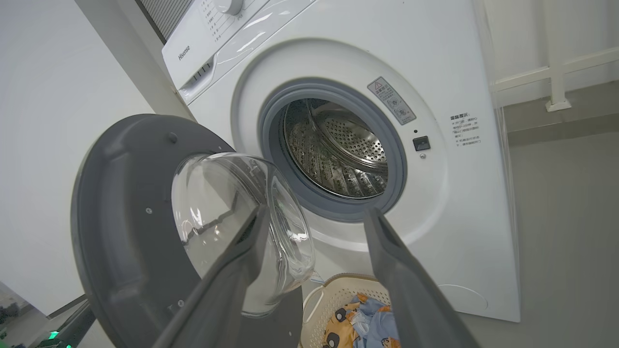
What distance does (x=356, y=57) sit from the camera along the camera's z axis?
1.064 ft

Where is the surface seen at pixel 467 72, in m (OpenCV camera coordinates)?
(0.177, -0.112, 0.258)

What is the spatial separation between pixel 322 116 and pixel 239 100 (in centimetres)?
35.2

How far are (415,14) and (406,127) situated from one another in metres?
0.15

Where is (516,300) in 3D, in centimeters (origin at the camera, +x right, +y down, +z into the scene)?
(37.6, 23.1, 41.1)

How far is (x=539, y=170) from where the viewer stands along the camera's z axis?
75.9 cm

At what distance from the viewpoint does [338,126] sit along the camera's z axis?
78.2 centimetres

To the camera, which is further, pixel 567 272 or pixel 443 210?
pixel 567 272

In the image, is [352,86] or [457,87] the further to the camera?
[352,86]

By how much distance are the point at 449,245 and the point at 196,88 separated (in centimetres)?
59.2

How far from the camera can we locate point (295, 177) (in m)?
0.60

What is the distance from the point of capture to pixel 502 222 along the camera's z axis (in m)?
0.34

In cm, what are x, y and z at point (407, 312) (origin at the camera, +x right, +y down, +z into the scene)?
(2.7, 3.7, 6.3)

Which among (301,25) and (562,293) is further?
(562,293)

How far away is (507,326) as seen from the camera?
1.528 feet

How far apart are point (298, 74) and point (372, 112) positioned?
0.442 ft

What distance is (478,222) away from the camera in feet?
1.18

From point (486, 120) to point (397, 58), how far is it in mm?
129

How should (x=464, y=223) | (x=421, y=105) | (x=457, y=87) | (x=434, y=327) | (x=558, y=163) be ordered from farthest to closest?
(x=558, y=163), (x=464, y=223), (x=421, y=105), (x=457, y=87), (x=434, y=327)

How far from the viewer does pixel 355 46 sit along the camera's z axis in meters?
0.30

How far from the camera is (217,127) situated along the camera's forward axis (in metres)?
0.55

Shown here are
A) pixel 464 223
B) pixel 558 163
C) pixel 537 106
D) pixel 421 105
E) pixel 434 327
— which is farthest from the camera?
pixel 537 106

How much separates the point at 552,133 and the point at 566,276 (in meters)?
0.59
